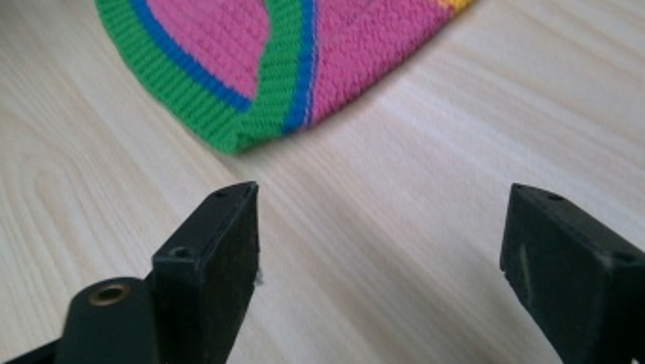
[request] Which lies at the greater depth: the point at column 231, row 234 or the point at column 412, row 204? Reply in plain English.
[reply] The point at column 412, row 204, I'd say.
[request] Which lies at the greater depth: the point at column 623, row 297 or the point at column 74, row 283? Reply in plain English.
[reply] The point at column 74, row 283, I'd say.
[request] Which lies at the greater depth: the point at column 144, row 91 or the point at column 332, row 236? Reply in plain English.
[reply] The point at column 144, row 91, I'd say.
